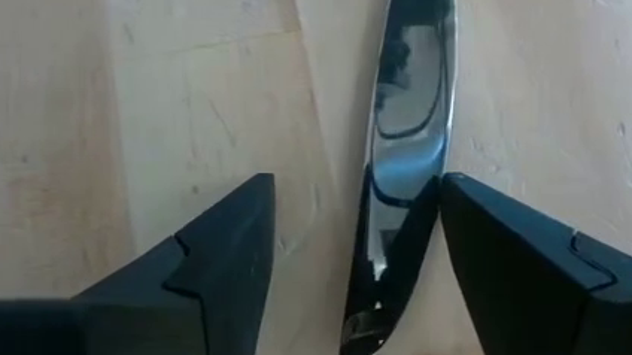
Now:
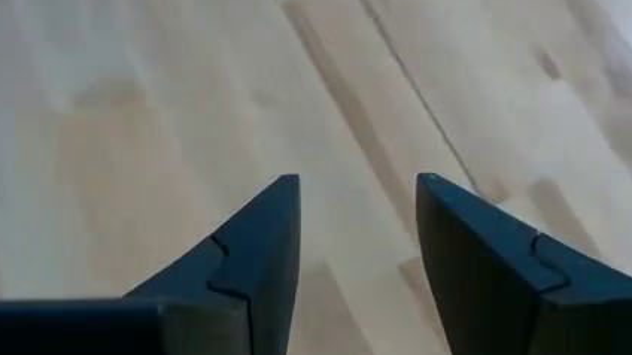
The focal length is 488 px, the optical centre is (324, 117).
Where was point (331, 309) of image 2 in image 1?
out of view
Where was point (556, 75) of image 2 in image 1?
out of view
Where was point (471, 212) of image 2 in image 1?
on the gripper
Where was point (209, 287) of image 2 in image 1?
on the gripper
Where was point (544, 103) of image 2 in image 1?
out of view
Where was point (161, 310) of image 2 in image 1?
on the gripper
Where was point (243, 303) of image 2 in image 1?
on the gripper
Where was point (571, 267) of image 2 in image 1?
on the gripper
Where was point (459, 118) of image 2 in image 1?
out of view
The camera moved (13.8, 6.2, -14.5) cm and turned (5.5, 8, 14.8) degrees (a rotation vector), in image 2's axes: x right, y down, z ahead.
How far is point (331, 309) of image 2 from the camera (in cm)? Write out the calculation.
Same point in image 1: out of view, so can't triangulate
Depth ≈ 22.8 cm
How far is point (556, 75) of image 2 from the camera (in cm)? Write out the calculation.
Same point in image 1: out of view, so can't triangulate
Depth ≈ 28.5 cm
